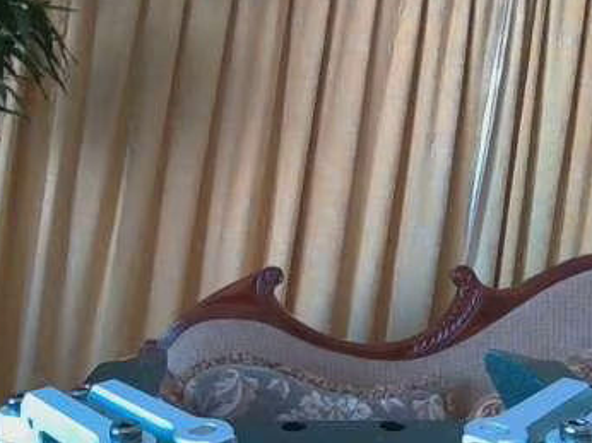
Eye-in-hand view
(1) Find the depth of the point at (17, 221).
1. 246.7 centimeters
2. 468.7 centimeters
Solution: 1
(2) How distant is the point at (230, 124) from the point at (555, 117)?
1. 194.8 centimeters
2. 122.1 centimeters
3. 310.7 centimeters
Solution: 2
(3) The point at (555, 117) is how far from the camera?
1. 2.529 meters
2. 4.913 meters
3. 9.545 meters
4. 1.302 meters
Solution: 1
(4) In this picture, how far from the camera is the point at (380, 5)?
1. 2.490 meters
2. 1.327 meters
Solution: 1
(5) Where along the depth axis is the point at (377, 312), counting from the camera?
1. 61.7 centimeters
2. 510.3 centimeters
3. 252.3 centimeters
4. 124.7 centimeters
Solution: 3
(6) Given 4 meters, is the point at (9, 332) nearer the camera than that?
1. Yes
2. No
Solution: 1
